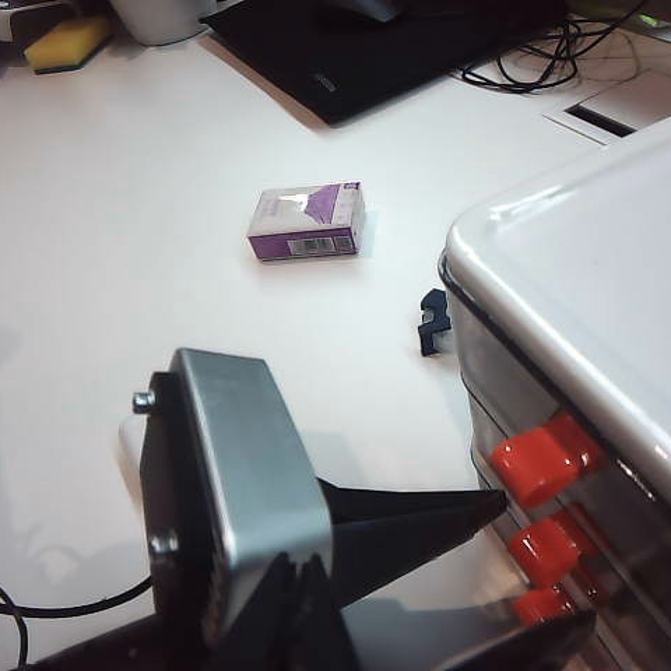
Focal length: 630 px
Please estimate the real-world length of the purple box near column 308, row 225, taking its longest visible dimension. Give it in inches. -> Approx. 3.2in.
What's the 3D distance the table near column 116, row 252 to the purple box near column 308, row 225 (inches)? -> Approx. 6.9in.
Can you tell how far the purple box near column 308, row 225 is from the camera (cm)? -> Approx. 43.6cm.
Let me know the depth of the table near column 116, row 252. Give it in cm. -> Approx. 51.0cm.
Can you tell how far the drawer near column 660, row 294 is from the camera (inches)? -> Approx. 6.0in.
